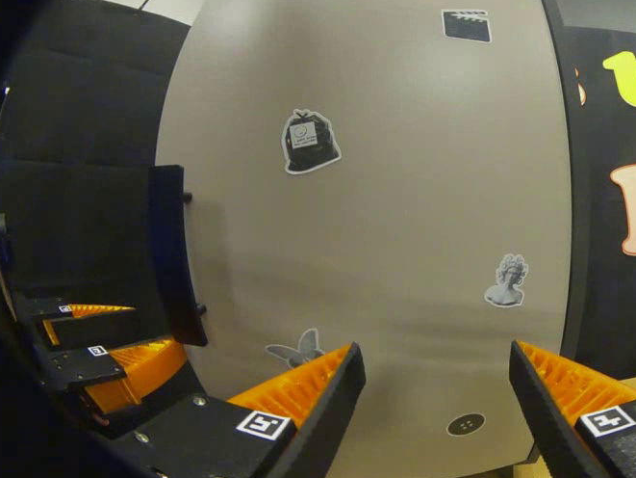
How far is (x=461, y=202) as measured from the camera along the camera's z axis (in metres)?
0.19

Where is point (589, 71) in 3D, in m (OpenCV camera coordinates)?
(0.774, -0.593, 0.526)

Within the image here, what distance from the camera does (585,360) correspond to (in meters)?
0.54

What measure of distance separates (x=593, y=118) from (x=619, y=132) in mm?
95

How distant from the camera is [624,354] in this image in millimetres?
473

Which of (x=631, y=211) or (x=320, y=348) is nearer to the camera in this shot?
(x=320, y=348)

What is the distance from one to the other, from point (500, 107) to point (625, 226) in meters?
0.71

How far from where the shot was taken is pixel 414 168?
19.3 centimetres

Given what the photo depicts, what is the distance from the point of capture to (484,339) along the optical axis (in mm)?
193

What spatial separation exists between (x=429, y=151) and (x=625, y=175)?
0.78 metres

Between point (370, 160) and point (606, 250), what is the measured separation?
758mm

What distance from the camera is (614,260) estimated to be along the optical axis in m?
0.51

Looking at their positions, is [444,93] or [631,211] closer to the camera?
[444,93]

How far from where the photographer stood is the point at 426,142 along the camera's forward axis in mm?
191

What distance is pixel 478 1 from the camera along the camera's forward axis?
7.02 inches

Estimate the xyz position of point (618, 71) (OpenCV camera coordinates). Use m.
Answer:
(0.869, -0.602, 0.464)

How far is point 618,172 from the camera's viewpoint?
0.50 m

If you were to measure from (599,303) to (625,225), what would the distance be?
9.88 inches

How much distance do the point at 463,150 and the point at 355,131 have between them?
3.07 inches

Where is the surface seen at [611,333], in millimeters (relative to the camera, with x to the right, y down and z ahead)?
(728, 330, 502)
